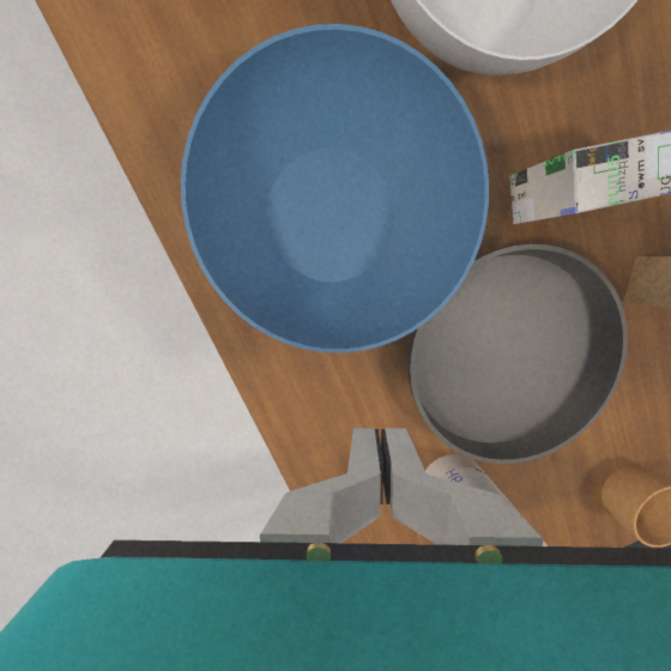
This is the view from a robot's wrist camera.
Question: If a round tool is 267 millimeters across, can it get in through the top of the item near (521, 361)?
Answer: nope

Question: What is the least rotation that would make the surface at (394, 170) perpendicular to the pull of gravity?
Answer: 45 degrees

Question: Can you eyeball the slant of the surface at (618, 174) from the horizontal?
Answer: 0 degrees

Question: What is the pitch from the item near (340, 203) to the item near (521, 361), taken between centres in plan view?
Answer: 132 millimeters

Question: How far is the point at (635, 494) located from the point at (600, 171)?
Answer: 202 millimeters

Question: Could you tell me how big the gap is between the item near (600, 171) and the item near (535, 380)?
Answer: 12 millimeters

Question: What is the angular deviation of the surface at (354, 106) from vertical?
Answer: 36 degrees

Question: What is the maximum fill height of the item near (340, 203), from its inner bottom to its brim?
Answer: 47 millimeters

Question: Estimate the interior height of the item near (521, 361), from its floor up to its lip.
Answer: 16 millimeters

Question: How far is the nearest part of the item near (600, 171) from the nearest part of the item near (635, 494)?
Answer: 175 millimeters

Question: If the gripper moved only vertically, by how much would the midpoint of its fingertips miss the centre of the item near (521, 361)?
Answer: 96 millimeters

